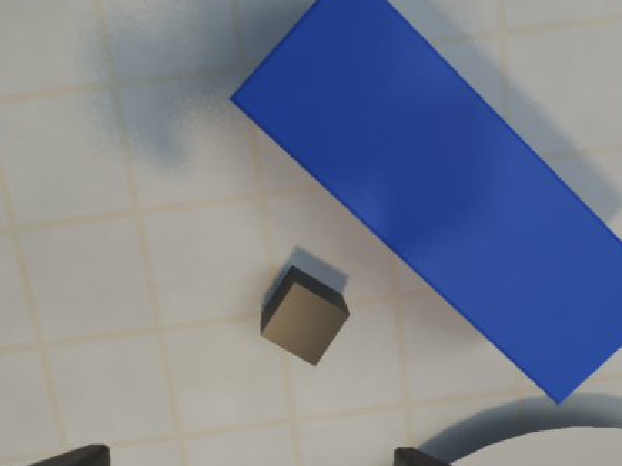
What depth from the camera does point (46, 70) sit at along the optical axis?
25.9cm

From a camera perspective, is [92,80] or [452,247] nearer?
[452,247]

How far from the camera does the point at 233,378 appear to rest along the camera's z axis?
0.293 metres

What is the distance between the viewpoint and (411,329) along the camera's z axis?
0.965 ft

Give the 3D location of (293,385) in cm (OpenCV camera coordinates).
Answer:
(-0.9, 7.2, 29.6)

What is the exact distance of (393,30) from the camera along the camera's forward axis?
200 millimetres

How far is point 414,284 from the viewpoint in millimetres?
289

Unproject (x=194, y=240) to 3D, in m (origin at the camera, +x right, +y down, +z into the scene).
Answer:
(-0.052, 0.003, 0.278)

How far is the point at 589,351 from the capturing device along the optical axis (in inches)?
9.00

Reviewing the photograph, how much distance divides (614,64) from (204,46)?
0.175 m

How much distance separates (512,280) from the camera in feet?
0.725

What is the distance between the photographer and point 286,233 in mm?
280

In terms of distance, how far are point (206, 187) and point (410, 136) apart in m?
0.103

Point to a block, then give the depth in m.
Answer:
(303, 315), 0.260 m

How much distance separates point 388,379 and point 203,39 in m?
0.176
